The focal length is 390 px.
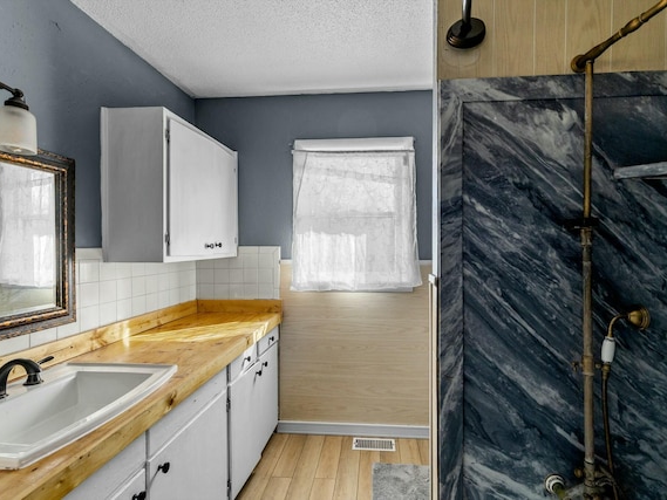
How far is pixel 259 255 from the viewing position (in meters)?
2.96

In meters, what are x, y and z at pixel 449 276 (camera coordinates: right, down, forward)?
(0.38, 0.09, 1.26)

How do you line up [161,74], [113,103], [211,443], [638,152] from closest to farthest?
[638,152] < [211,443] < [113,103] < [161,74]

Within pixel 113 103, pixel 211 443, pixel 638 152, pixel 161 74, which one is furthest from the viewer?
pixel 161 74

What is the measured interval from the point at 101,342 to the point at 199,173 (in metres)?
1.04

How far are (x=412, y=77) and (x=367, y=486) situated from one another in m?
2.60

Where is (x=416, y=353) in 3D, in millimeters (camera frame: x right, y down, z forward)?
(605, 748, 2792)

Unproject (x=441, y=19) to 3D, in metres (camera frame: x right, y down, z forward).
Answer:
(0.36, -0.77, 1.27)

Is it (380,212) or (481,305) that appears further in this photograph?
(380,212)

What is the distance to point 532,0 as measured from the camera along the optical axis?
1.23 metres

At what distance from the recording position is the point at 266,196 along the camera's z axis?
2963 millimetres

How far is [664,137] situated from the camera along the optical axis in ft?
3.82

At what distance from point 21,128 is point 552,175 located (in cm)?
171

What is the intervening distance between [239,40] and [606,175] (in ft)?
6.35

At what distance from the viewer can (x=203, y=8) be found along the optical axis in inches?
74.5

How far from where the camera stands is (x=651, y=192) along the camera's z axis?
118 centimetres

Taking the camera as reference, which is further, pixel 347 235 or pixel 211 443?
pixel 347 235

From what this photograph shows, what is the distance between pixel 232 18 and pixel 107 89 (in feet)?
2.51

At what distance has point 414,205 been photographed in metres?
2.74

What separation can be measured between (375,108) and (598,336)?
219 cm

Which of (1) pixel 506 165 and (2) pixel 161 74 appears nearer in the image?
(1) pixel 506 165

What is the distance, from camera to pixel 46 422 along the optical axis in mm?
1422

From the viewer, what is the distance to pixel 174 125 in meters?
2.05
